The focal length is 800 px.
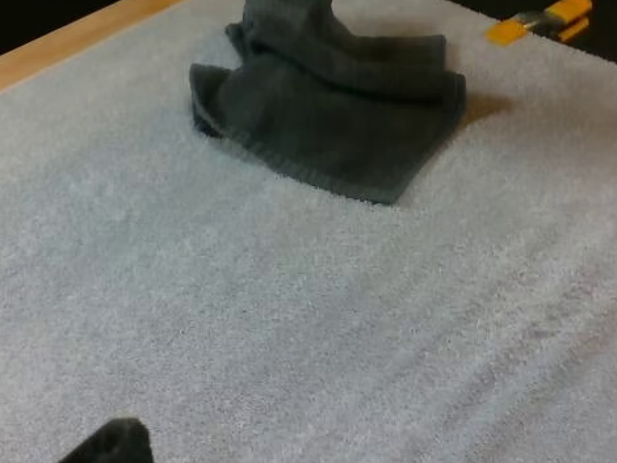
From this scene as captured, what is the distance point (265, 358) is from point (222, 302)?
0.056 metres

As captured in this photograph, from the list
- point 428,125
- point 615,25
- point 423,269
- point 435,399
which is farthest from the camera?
point 615,25

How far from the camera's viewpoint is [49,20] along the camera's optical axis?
0.798 meters

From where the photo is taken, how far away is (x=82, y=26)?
777mm

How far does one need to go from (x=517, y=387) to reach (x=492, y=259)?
0.344 ft

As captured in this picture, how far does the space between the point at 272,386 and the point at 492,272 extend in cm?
16.7

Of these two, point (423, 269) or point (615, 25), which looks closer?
point (423, 269)

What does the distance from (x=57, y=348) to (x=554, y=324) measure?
0.305 m

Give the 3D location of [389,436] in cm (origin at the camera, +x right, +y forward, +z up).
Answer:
(4.5, 43.6, -11.3)

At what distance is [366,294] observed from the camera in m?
0.514

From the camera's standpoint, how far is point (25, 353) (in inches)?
19.43

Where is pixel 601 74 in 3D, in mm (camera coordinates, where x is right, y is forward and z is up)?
(253, 689, 136)

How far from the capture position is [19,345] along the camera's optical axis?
1.634 ft

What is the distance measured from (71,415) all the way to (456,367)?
0.730ft

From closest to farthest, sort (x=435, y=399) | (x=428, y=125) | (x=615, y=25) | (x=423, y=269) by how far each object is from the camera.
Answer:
(x=435, y=399) < (x=423, y=269) < (x=428, y=125) < (x=615, y=25)

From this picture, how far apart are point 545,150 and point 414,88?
0.381 ft

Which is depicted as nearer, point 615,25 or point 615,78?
point 615,78

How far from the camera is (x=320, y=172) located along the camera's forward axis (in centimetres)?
60.1

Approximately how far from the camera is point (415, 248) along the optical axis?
1.780ft

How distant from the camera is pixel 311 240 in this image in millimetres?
553

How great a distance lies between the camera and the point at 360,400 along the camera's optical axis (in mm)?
454

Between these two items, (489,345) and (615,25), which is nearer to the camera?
(489,345)

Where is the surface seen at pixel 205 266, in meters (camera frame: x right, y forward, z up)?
(-0.069, 0.540, -0.024)
